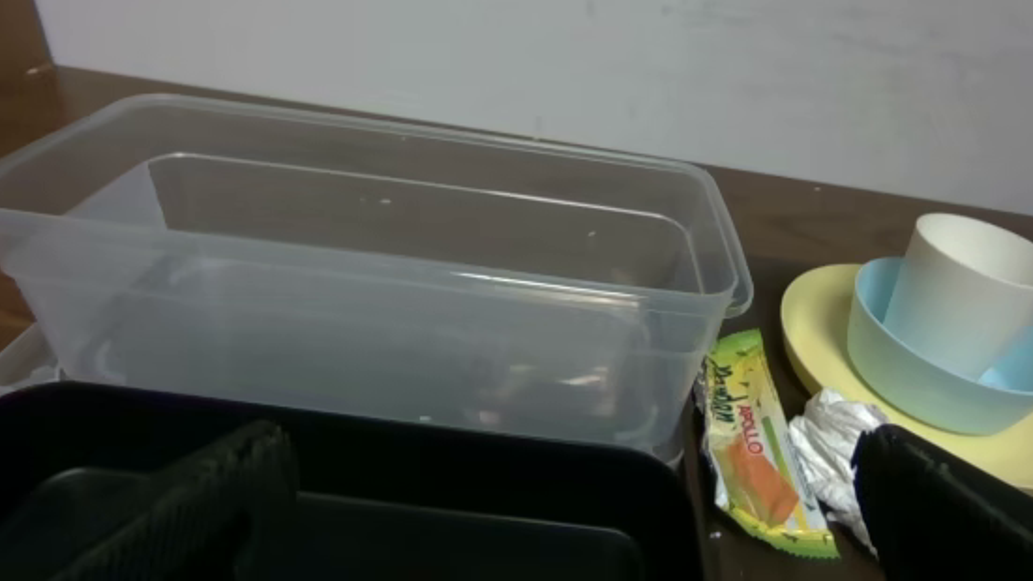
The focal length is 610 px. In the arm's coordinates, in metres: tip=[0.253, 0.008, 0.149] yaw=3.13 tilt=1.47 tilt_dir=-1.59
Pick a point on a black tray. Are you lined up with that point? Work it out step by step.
Black tray: pixel (430, 503)
Where the gripper would land if lowered vertically: below the picture
Offset right in the picture: about -0.038 m
Offset up in the picture: about 0.098 m
Picture right, in the arm's axes = (cos(yaw), sin(yaw)) = (cos(3.13), sin(3.13)) = (-1.000, 0.012)
Picture up, in the arm's axes = (-sin(yaw), cos(yaw)) = (-0.012, -1.000)
Move = offset right * picture right + offset up * picture up = -0.038 * (-1.000, 0.012) + 0.098 * (-0.012, -1.000) = (0.037, -0.098) m
Goal = tip + move = (0.253, 0.008) + (0.037, -0.098) = (0.290, -0.090) m
Distance to move = sqrt(0.037^2 + (-0.098)^2) = 0.105 m
Lined up (within 0.02 m)? 0.105 >= 0.02, so no
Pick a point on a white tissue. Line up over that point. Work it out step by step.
White tissue: pixel (835, 420)
Where the gripper would land if lowered vertically: below the picture
Offset right in the picture: about 0.144 m
Offset up in the picture: about 0.141 m
Picture right, in the arm's axes = (cos(yaw), sin(yaw)) = (cos(3.13), sin(3.13)) = (-1.000, 0.012)
Picture up, in the arm's axes = (-sin(yaw), cos(yaw)) = (-0.012, -1.000)
Move = offset right * picture right + offset up * picture up = 0.144 * (-1.000, 0.012) + 0.141 * (-0.012, -1.000) = (-0.146, -0.139) m
Goal = tip + move = (0.253, 0.008) + (-0.146, -0.139) = (0.107, -0.131) m
Distance to move = sqrt((-0.146)^2 + (-0.139)^2) = 0.202 m
Lined up before the move (within 0.02 m)? 0.202 >= 0.02, so no
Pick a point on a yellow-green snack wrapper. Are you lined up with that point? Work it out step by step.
Yellow-green snack wrapper: pixel (763, 495)
Where the gripper would land if lowered vertically: below the picture
Offset right in the picture: about 0.110 m
Offset up in the picture: about 0.113 m
Picture right, in the arm's axes = (cos(yaw), sin(yaw)) = (cos(3.13), sin(3.13)) = (-1.000, 0.012)
Picture up, in the arm's axes = (-sin(yaw), cos(yaw)) = (-0.012, -1.000)
Move = offset right * picture right + offset up * picture up = 0.110 * (-1.000, 0.012) + 0.113 * (-0.012, -1.000) = (-0.111, -0.112) m
Goal = tip + move = (0.253, 0.008) + (-0.111, -0.112) = (0.142, -0.104) m
Distance to move = sqrt((-0.111)^2 + (-0.112)^2) = 0.158 m
Lined up (within 0.02 m)? 0.158 >= 0.02, so no
